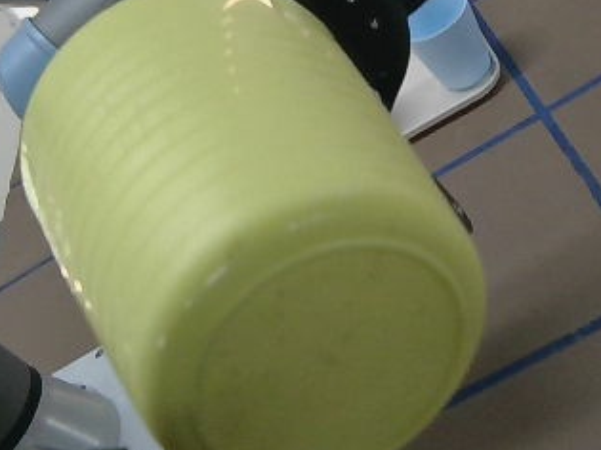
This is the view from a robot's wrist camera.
Depth reading at the spot at pixel (493, 174)? Round it.
Answer: ~32in.
Looking at this photo, what's the depth of the spot at pixel (16, 336)? Round it.
Answer: ~43in.
Let me check the distance from the spot at pixel (346, 409) to the spot at pixel (39, 16). Round it.
Answer: ~12in.
Next, the distance between the spot at pixel (493, 174) and the spot at pixel (16, 336). Round it.
Answer: ~24in.
Looking at this photo, is the spot at pixel (296, 363) or the spot at pixel (39, 16) farther from where the picture was taken?
Answer: The spot at pixel (39, 16).
I want to know how far the spot at pixel (346, 409) is from the camera. Round it.
Answer: ~7in.
